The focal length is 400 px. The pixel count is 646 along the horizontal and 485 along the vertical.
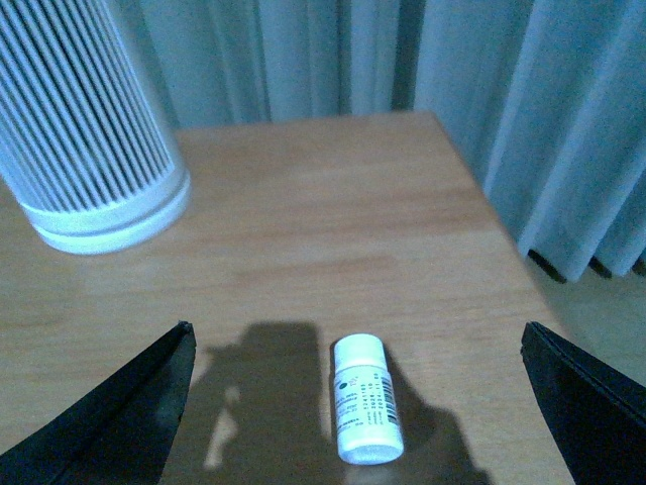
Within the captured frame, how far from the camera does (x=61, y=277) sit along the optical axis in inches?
10.90

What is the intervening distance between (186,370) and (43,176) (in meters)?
0.230

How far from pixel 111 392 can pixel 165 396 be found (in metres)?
0.013

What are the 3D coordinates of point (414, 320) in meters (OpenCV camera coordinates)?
(0.055, 0.044, 0.242)

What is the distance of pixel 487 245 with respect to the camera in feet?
0.934

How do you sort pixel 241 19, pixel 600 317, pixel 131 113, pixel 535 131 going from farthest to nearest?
pixel 600 317 > pixel 535 131 > pixel 241 19 > pixel 131 113

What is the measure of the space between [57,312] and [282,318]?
14.6 centimetres

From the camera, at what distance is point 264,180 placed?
0.350 meters

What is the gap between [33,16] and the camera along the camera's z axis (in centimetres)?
20.6

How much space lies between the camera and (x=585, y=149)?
68.7cm

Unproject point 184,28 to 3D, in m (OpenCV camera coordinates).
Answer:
(-0.175, -0.275, 0.502)

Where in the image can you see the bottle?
(363,410)

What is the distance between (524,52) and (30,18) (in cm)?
55.0

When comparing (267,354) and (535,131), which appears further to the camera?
(535,131)

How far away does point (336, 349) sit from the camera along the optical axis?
0.207 metres

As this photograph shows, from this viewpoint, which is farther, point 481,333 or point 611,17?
point 611,17

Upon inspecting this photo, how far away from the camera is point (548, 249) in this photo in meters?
0.867

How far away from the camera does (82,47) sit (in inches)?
8.80
